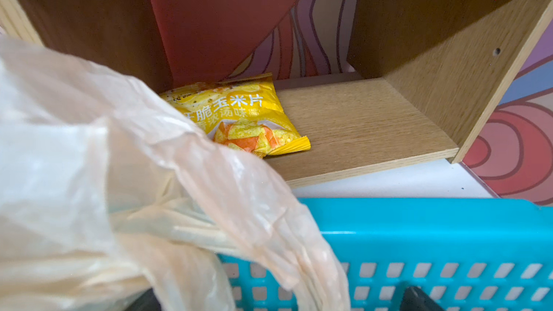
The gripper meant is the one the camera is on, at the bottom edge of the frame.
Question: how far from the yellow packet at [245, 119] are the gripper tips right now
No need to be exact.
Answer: 167 millimetres

